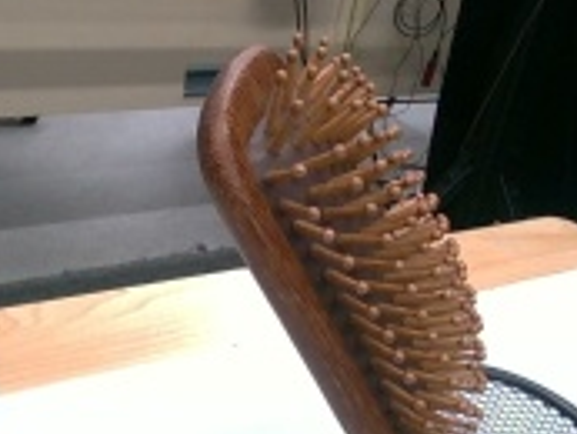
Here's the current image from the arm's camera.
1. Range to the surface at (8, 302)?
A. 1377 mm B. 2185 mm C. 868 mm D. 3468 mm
A. 1377 mm
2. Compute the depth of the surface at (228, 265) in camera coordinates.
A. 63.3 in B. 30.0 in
A. 63.3 in
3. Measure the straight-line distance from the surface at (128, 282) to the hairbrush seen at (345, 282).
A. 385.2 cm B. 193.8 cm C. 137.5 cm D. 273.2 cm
C. 137.5 cm
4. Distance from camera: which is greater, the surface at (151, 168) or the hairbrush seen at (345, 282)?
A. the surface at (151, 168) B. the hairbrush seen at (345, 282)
A. the surface at (151, 168)
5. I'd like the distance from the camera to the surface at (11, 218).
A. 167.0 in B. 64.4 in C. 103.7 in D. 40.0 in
B. 64.4 in
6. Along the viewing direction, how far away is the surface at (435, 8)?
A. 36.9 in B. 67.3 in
B. 67.3 in
